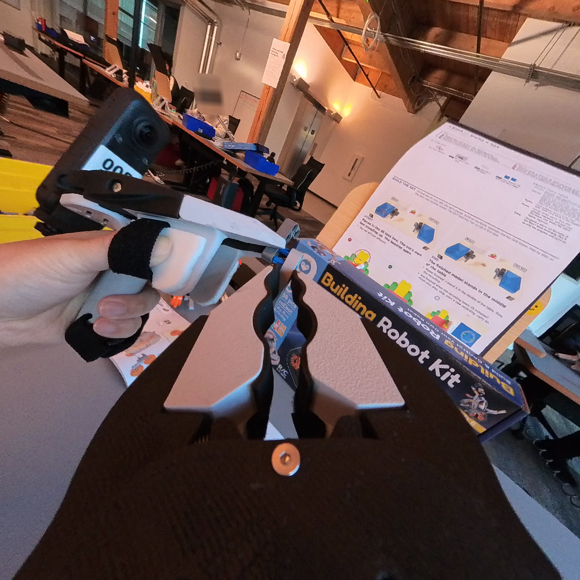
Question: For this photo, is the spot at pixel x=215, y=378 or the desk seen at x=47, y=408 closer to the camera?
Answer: The spot at pixel x=215, y=378.

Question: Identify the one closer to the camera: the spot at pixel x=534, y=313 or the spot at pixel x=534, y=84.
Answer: The spot at pixel x=534, y=313.

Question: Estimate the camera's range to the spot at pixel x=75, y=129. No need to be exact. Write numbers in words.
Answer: Three hundred fifteen centimetres.

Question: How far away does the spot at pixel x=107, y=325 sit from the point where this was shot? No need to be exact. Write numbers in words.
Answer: Sixteen centimetres.

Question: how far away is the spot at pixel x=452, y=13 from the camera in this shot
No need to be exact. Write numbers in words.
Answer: Three hundred forty-seven centimetres.

